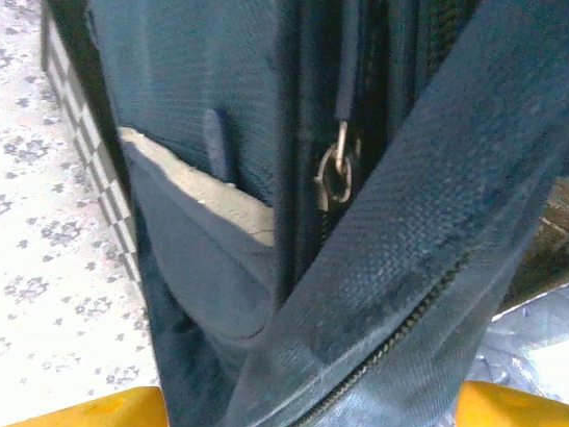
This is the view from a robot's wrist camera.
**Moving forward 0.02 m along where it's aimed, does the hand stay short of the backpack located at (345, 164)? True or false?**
false

